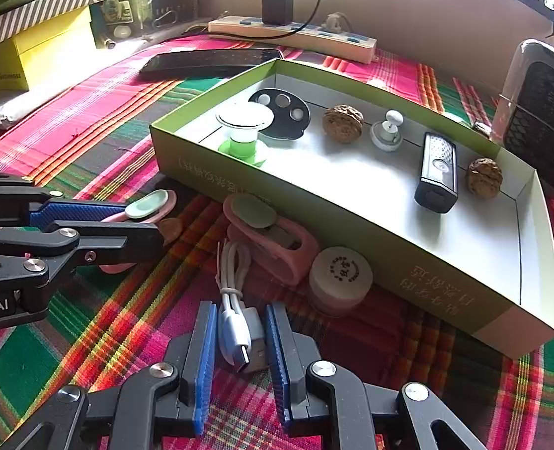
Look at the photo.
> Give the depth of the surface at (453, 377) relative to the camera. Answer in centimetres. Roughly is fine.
11 centimetres
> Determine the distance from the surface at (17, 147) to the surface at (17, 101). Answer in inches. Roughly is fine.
7 inches
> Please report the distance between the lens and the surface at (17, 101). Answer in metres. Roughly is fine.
0.28 metres
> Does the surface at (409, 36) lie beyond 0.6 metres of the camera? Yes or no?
no
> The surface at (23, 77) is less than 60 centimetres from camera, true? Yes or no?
yes
